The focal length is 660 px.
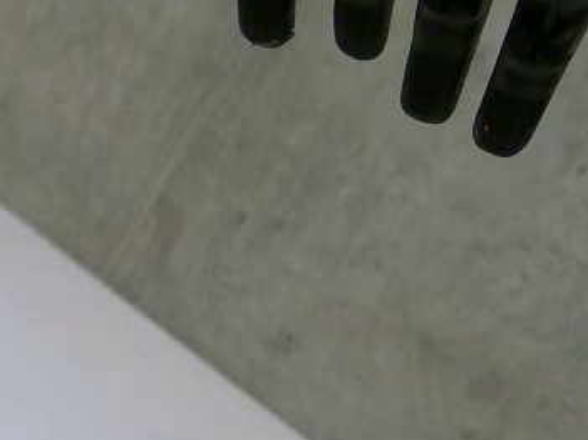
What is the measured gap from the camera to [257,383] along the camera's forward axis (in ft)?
2.265

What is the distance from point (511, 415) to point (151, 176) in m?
0.439

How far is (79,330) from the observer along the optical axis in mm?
591

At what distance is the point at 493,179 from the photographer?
0.636 m

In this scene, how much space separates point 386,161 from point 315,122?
7.9cm

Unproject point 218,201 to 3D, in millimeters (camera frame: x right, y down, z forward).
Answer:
(-80, -19, 695)

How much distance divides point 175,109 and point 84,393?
326mm

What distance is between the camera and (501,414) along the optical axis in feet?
2.106

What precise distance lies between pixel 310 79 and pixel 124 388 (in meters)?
0.347

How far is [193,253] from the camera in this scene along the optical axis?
70.3 cm

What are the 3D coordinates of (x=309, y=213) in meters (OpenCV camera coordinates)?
(0.014, -0.006, 0.675)

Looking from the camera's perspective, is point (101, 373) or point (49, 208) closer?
point (101, 373)

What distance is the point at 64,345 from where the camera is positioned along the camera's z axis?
0.549 meters

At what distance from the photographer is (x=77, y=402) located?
1.598 ft

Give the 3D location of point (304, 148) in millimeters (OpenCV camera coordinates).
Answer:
(9, -71, 673)

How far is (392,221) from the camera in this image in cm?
65.7

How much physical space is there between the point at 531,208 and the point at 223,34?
0.345 meters

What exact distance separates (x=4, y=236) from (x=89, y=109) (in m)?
0.167

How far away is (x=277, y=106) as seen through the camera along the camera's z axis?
678mm
